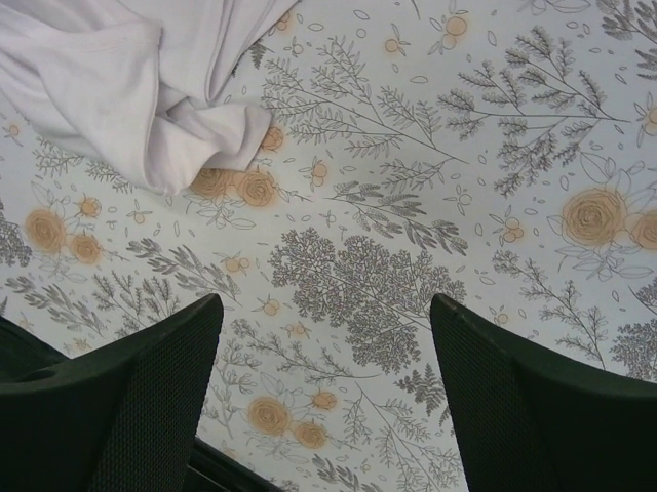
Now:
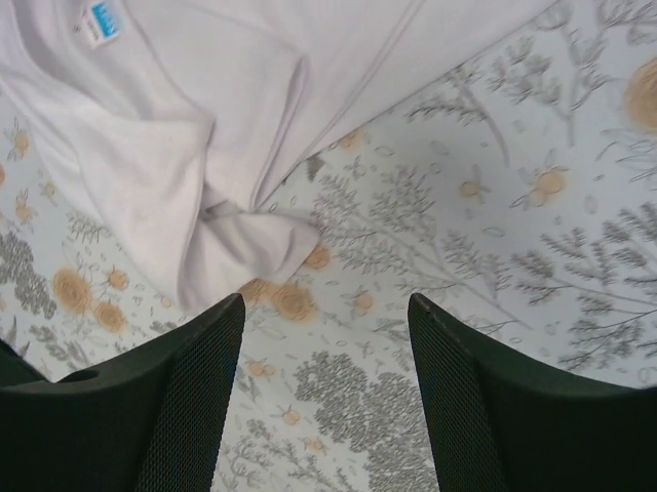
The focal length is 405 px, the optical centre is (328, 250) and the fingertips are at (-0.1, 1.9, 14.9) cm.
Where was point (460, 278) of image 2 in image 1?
[398, 129]
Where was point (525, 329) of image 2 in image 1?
[461, 164]
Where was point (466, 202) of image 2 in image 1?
[391, 58]
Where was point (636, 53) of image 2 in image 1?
out of view
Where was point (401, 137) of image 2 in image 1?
[328, 11]
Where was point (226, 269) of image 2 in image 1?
[189, 148]
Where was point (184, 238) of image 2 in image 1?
[145, 126]
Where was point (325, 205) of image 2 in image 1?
[273, 88]
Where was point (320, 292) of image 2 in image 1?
[280, 172]
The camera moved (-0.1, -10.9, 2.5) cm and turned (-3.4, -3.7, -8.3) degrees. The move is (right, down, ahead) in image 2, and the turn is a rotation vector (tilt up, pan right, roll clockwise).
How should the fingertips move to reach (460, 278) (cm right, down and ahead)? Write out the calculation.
Same point in image 1: (398, 129)
Lens distortion: small
With the camera's turn undone = (398, 129) rotated by (3.4, 3.7, 8.3) degrees = (446, 114)
Parallax in y = 114 − 278 = -164 px
Pixels from centre = 114 − 250 = -136 px
Depth = (focal length × move down − pixels from centre × move ahead) / parallax = (405 × (-10.9) − (-136) × 2.5) / (-164) = (-4414.5 − (-340)) / (-164) = -4074.5 / (-164) = 24.8 cm
Right of the camera = (x − centre x) × depth / focal length = (460 − 328) × 24.8 / 405 = 8.1 cm
Down from the camera = (y − centre y) × depth / focal length = (278 − 250) × 24.8 / 405 = 1.7 cm
Offset = (right, down, depth) − fingertips = (8.1, 1.7, 24.8) − (-0.1, 1.9, 14.9) = (8.2, -0.2, 9.9) cm
Between the fingers? no
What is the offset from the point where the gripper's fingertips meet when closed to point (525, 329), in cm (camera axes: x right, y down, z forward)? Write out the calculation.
Same point in image 1: (461, 164)
Lens distortion: small
With the camera's turn undone = (461, 164) rotated by (3.4, 3.7, 8.3) degrees = (506, 159)
Parallax in y = 159 − 329 = -170 px
Pixels from centre = 159 − 250 = -91 px
Depth = (focal length × move down − pixels from centre × move ahead) / parallax = (405 × (-10.9) − (-91) × 2.5) / (-170) = (-4414.5 − (-227.5)) / (-170) = -4187 / (-170) = 24.6 cm
Right of the camera = (x − centre x) × depth / focal length = (525 − 328) × 24.6 / 405 = 12.0 cm
Down from the camera = (y − centre y) × depth / focal length = (329 − 250) × 24.6 / 405 = 4.8 cm
Offset = (right, down, depth) − fingertips = (12.0, 4.8, 24.6) − (-0.1, 1.9, 14.9) = (12.1, 2.9, 9.7) cm
Between the fingers? no
